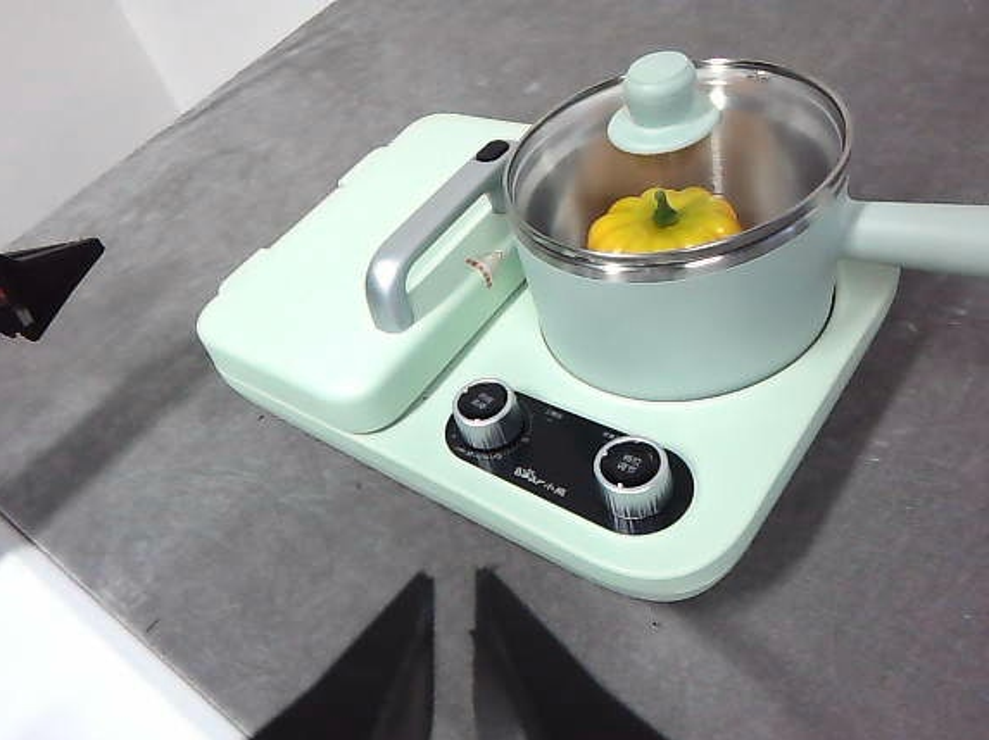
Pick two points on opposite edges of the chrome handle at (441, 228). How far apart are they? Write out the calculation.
True size ≈ 12.9 cm
Edge pixels: (371, 312), (514, 143)
Apparent size = sqrt((514 - 371)^2 + (312 - 143)^2) = 221 px
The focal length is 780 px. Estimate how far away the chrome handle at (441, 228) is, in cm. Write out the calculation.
Depth = focal length * true size / apparent size = 780 * 12.9 / 221 = 45.5 cm
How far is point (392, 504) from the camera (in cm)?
46.3
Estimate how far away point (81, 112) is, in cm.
143.1
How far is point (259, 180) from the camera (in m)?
0.773
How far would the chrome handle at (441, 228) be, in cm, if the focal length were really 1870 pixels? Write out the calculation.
Depth = focal length * true size / apparent size = 1870 * 12.9 / 221 = 109.2 cm
